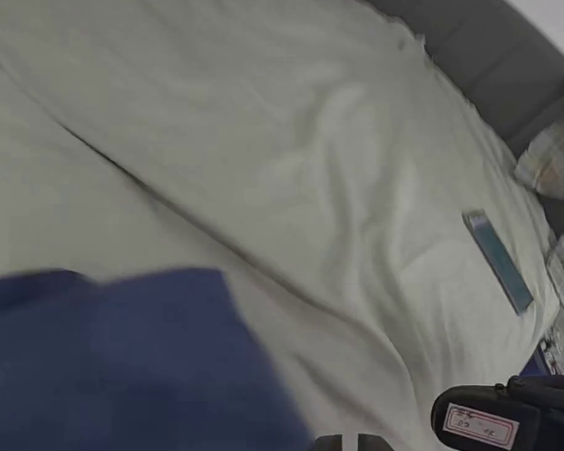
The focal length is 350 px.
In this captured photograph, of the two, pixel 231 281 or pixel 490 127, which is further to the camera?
pixel 490 127

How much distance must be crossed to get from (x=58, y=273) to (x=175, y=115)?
157mm

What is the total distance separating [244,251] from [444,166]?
15.63 inches

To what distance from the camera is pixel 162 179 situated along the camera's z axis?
0.23 m

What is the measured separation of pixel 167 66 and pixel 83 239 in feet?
0.63

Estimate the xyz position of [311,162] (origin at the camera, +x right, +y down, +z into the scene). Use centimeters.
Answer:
(2.6, -5.9, 32.4)

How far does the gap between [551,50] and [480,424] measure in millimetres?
825

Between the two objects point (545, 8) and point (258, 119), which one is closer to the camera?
point (258, 119)

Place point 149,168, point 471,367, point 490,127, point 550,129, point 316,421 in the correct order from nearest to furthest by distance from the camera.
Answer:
point 316,421, point 149,168, point 471,367, point 550,129, point 490,127

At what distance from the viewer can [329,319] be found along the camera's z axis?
0.23 metres

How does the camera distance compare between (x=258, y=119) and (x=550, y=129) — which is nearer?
(x=258, y=119)

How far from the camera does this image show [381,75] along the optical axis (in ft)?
1.85

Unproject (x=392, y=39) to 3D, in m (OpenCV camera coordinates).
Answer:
(0.249, -0.471, 0.771)

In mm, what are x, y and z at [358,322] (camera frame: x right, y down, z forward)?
(54, 68, 236)

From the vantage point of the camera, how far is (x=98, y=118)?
23.2 cm

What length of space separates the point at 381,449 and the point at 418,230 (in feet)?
1.02

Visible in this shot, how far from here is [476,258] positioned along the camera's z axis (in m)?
0.41

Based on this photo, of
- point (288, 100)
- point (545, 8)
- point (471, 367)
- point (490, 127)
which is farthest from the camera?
point (545, 8)

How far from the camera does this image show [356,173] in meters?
0.36

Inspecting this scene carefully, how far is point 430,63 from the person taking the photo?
0.79 m

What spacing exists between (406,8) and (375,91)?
22.48 inches

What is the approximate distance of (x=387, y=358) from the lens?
23.6 centimetres

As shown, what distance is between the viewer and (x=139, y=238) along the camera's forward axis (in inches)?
8.01
